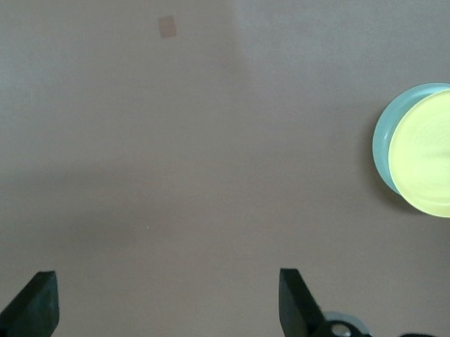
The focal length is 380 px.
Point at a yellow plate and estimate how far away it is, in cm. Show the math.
Position in the image: (444, 145)
Endpoints: (443, 91), (443, 216)
Span in pixels = 216 − 91 = 125 px
Actual span ≈ 18.2 cm
Depth = focal length × actual span / span in pixels = 380 × 18.2 / 125 = 55.3 cm
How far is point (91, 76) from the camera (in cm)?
55.0
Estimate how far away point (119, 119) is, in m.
0.557
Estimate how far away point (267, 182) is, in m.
0.565
